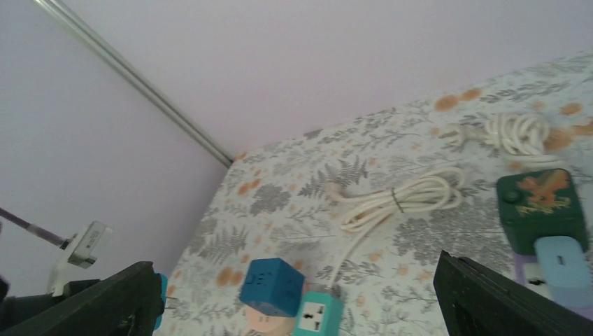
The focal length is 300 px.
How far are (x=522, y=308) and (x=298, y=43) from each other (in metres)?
0.57

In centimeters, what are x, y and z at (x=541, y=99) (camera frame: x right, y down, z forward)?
(34.4, -10.0, 41.9)

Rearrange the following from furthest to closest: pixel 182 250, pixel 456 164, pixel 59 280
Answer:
pixel 182 250, pixel 456 164, pixel 59 280

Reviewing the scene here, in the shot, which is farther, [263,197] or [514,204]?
[263,197]

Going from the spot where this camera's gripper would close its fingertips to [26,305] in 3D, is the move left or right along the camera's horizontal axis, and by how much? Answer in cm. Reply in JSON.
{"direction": "left", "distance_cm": 24.3}

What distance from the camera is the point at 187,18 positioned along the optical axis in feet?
1.94

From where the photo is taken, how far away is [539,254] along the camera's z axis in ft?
0.81

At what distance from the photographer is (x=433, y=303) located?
0.34 m

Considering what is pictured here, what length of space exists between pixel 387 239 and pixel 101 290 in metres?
0.40

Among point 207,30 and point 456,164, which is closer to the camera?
point 456,164

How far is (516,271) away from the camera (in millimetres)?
285

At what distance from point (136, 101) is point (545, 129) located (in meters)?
0.84

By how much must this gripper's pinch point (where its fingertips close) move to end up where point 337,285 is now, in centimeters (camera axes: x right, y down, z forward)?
(5.5, 13.0, 33.4)

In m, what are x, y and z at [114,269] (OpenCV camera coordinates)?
(-0.416, 0.223, 0.675)

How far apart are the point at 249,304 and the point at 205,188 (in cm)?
54.5

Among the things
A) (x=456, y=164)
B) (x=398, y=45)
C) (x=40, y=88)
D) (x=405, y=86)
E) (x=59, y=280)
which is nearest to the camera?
(x=59, y=280)

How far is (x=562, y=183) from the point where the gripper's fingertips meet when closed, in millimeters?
273

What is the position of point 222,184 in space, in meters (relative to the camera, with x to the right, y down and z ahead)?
(-0.217, 0.039, 0.861)

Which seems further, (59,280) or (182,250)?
(182,250)

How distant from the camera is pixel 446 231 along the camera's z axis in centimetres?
38.2

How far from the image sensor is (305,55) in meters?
0.58

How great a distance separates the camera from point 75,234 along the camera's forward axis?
0.32 m

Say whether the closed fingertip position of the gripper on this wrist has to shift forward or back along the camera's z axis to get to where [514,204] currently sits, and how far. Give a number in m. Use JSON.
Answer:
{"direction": "forward", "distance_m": 0.170}

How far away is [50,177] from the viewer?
61.4 cm

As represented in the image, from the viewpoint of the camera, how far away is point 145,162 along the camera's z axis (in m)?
0.77

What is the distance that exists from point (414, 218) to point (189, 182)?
0.64 metres

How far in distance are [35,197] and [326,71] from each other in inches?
24.84
